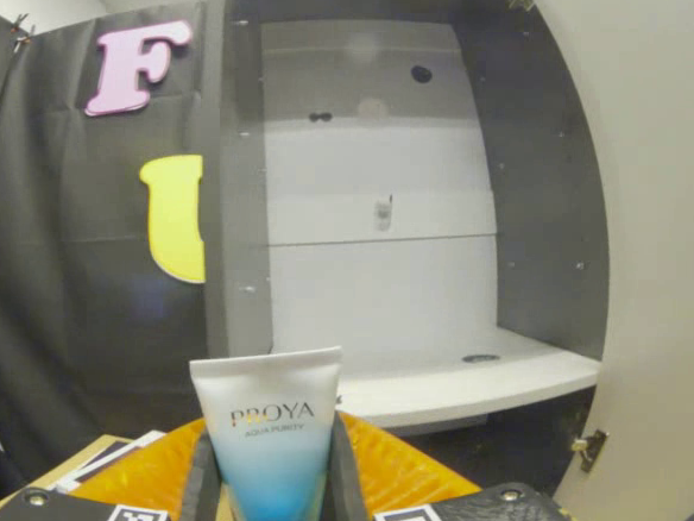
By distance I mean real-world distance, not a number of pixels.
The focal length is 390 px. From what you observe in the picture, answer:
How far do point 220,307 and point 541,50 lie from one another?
1.670 ft

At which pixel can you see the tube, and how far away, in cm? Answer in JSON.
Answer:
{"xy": [267, 446], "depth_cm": 11.0}

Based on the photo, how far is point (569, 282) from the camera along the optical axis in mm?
420

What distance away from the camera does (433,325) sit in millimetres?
617

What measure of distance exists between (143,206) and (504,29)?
868 mm

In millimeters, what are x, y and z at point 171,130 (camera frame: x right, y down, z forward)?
(-440, -381, 843)

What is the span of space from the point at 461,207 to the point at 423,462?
570 millimetres

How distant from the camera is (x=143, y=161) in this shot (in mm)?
820

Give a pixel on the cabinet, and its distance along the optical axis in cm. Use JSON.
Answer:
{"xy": [396, 161], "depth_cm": 61.5}

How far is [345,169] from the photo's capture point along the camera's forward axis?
60.7 cm

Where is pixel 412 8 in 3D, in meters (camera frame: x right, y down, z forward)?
(0.155, -0.528, 0.563)

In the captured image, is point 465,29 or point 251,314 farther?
point 465,29

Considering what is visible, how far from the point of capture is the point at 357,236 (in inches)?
23.85

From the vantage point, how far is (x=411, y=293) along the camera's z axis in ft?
2.012

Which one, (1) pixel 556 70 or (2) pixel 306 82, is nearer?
(1) pixel 556 70

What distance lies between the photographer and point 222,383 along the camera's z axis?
109 mm

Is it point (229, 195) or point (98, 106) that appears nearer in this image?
point (229, 195)

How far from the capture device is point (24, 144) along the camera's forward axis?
741mm

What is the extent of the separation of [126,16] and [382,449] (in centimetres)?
144.1
